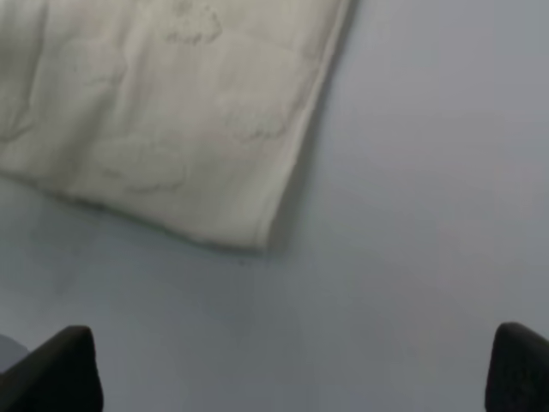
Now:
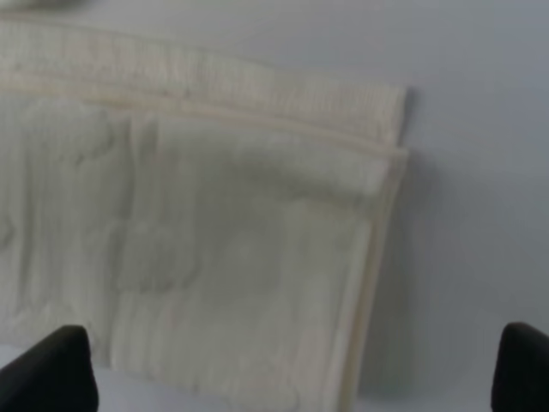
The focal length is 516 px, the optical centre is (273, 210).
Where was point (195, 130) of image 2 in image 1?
out of view
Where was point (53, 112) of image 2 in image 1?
out of view
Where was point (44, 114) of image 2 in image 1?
out of view
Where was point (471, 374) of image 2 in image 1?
[449, 97]
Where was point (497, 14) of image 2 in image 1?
out of view
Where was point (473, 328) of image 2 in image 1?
[460, 62]
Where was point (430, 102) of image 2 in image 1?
out of view
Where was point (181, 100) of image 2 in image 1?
out of view
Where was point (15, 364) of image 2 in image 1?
on the gripper
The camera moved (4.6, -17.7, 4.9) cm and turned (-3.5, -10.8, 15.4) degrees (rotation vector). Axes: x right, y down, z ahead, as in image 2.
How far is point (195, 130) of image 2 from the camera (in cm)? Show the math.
Match in image 1: out of view, so can't triangulate
Depth by eye: about 20.6 cm
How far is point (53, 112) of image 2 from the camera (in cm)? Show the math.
Match in image 1: out of view, so can't triangulate
Depth by eye: about 21.7 cm
